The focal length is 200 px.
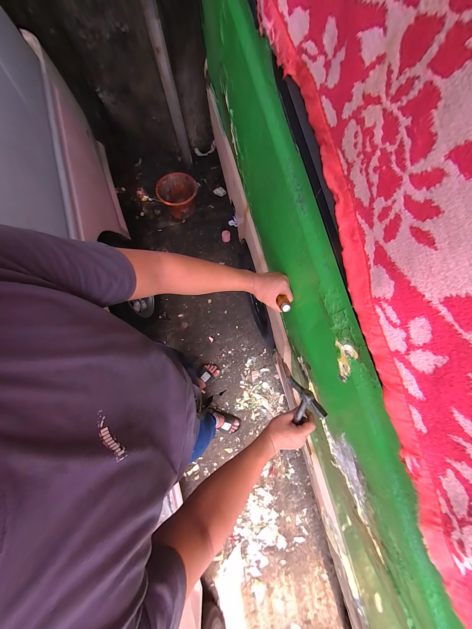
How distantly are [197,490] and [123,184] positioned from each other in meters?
1.797

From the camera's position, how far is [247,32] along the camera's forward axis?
0.366 meters

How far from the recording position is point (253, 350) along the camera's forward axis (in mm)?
1335

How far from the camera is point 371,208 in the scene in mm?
224

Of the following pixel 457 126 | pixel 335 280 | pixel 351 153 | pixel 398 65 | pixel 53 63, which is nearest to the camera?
pixel 457 126

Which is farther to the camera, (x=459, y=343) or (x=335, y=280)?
(x=335, y=280)

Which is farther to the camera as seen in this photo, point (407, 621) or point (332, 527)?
point (332, 527)

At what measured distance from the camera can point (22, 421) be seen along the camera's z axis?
0.485ft

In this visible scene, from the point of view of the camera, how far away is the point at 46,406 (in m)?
0.163

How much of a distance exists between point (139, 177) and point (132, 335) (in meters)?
1.658

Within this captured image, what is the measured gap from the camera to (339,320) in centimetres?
33.0

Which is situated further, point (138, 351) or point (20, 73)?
point (20, 73)

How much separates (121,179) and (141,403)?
170.7 centimetres

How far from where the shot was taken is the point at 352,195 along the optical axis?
0.246 m

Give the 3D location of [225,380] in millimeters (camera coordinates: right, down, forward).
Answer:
(-67, 421, 1306)

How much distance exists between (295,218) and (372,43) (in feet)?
0.647

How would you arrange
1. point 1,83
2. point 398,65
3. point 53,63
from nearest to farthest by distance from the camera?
point 398,65 → point 1,83 → point 53,63

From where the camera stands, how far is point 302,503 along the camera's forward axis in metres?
1.174

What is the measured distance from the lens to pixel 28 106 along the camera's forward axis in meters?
0.689

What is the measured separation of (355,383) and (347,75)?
1.278ft

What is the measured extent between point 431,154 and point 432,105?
34mm

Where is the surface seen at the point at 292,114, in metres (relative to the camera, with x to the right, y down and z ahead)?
(0.084, -0.297, 0.302)

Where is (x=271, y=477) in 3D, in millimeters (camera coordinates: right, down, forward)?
(207, 965, 1203)
